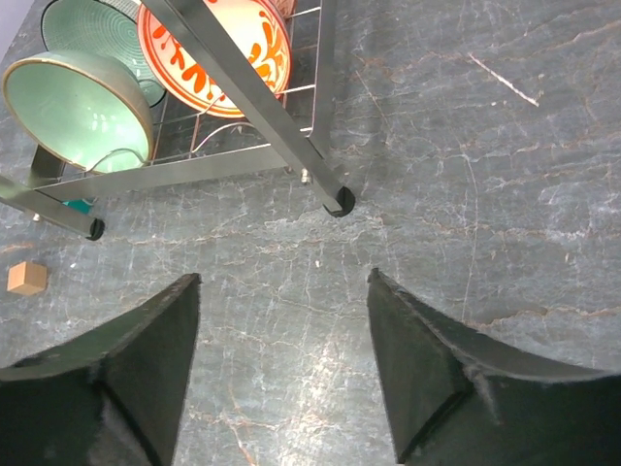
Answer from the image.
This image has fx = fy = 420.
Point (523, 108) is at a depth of 29.6cm.
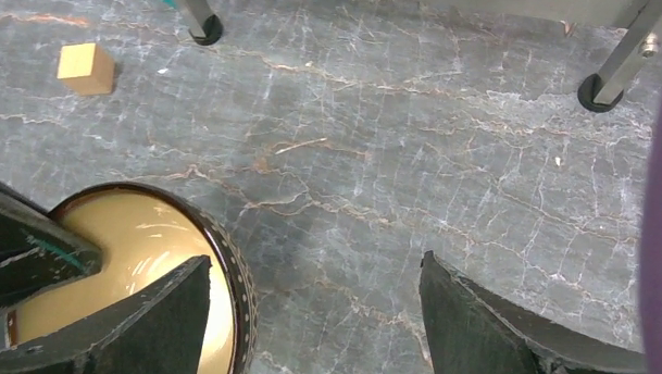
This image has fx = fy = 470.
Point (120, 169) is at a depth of 31.6cm.
